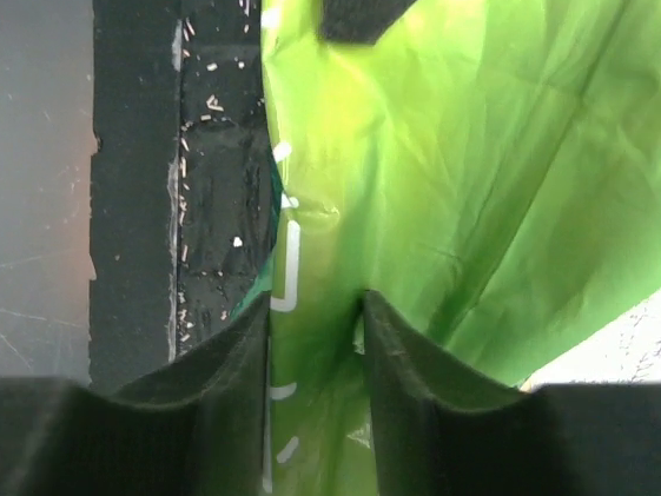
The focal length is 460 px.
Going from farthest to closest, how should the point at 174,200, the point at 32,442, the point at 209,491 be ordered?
the point at 174,200, the point at 209,491, the point at 32,442

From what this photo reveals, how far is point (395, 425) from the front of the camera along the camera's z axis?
3.13 inches

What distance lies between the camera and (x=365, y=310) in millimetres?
129

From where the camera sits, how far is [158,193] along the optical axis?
0.291 meters

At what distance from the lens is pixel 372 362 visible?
11.2 cm

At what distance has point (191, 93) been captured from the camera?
0.291 meters

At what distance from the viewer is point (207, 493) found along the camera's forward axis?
0.066 meters

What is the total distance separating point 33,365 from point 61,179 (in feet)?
0.399

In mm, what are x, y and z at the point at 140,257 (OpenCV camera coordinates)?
(-121, 6, 292)

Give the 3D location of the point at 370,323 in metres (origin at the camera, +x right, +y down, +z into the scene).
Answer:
(0.010, 0.019, 0.119)

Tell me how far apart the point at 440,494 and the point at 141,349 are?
27.1 centimetres

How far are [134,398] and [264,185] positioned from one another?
0.761ft

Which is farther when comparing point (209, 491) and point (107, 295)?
point (107, 295)

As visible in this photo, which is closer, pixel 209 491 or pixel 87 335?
pixel 209 491

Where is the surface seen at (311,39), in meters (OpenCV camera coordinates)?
(-0.005, -0.051, 0.111)

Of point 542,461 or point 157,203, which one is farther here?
point 157,203

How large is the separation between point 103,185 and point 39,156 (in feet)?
0.152

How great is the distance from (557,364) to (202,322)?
225mm

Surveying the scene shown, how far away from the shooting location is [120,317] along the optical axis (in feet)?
0.961

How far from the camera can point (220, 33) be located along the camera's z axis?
290 mm

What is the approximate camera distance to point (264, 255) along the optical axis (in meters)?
0.293

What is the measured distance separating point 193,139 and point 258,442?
229 mm

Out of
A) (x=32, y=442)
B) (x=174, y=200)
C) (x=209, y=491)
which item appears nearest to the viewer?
(x=32, y=442)
